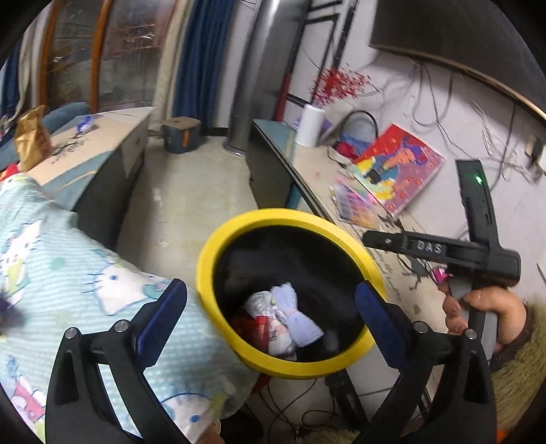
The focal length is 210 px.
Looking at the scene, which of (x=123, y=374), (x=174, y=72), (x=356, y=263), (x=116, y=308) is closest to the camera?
(x=123, y=374)

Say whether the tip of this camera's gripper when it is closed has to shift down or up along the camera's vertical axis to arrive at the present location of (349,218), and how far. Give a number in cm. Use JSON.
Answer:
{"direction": "up", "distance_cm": 5.2}

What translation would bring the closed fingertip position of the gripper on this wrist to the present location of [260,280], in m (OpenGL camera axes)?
(-0.023, -0.086, -0.310)

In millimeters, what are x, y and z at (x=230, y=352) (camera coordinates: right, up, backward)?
(-37, -118, -165)

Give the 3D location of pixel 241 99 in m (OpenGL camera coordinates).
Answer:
(-0.238, 0.989, -1.444)

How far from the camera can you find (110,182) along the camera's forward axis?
0.640 metres

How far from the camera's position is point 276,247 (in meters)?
0.386

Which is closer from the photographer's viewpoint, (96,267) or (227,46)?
(96,267)

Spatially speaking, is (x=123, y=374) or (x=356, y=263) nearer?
(x=123, y=374)

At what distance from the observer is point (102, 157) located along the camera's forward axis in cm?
54.4

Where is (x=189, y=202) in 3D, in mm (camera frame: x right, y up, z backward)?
(-465, 125, -1119)

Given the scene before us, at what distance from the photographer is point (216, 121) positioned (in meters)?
1.833

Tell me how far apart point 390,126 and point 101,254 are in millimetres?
962

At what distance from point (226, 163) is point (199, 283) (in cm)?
144.8

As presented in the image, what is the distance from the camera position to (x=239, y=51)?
55.36 inches

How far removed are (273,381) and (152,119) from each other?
204.2 centimetres

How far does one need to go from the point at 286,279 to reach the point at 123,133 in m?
0.948

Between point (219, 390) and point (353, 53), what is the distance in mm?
1365

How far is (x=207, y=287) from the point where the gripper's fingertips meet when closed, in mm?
129

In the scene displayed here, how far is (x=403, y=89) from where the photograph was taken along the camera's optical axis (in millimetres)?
597

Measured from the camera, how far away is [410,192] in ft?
1.930

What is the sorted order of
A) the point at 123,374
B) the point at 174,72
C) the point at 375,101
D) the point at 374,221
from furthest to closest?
the point at 174,72, the point at 375,101, the point at 374,221, the point at 123,374

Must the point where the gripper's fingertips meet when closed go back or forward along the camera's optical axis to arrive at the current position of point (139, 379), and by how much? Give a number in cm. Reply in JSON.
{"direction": "back", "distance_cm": 9.1}

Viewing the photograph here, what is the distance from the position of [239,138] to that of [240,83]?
0.476 m

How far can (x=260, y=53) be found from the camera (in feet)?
3.847

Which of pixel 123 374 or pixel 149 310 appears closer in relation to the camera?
pixel 123 374

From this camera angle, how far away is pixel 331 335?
33.3cm
